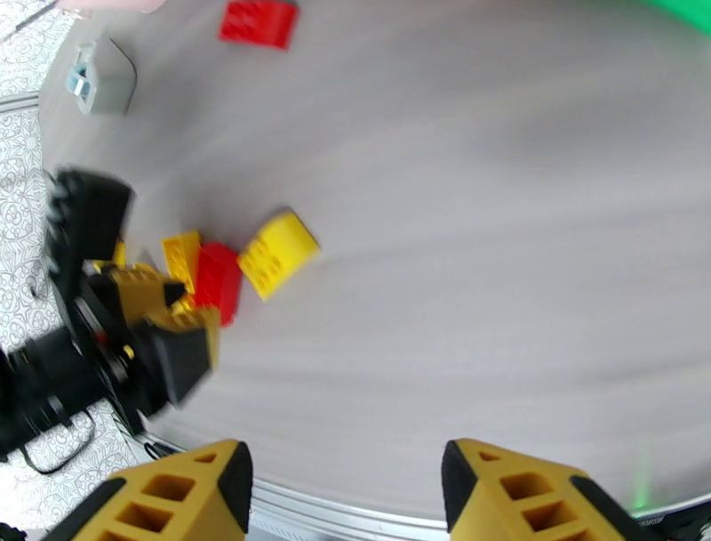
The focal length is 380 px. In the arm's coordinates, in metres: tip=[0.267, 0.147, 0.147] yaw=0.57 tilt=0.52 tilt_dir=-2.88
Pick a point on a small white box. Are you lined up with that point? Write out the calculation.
Small white box: at (99, 77)
Where the gripper would land: (474, 293)
Gap right in the image ≈ -0.322 m
Gap up in the image ≈ 0.174 m
Image right, in the arm's axes = (cos(yaw), sin(yaw)) = (cos(0.57), sin(0.57)) = (0.842, 0.540)
Image up, in the arm's axes = (-sin(yaw), cos(yaw)) = (-0.540, 0.842)
Move = gap right × image right + gap up × image up = -0.322 × (0.842, 0.540) + 0.174 × (-0.540, 0.842) = (-0.365, -0.027) m
New position = tip + move = (0.267, 0.147) + (-0.365, -0.027) = (-0.098, 0.120) m
Length of the move = √((-0.365)² + (-0.027)²) = 0.366 m
Lined up (within 0.02 m)? 0.366 ≥ 0.02, so no
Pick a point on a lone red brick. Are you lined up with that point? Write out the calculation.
Lone red brick: at (259, 22)
Where the gripper would land: (474, 293)
Gap right in the image ≈ -0.129 m
Gap up in the image ≈ 0.165 m
Image right, in the arm's axes = (cos(yaw), sin(yaw)) = (cos(0.57), sin(0.57)) = (0.842, 0.540)
Image up, in the arm's axes = (-sin(yaw), cos(yaw)) = (-0.540, 0.842)
Move = gap right × image right + gap up × image up = -0.129 × (0.842, 0.540) + 0.165 × (-0.540, 0.842) = (-0.198, 0.069) m
New position = tip + move = (0.267, 0.147) + (-0.198, 0.069) = (0.069, 0.216) m
Length of the move = √((-0.198)² + 0.069²) = 0.210 m
Lined up (within 0.02 m)? 0.210 ≥ 0.02, so no
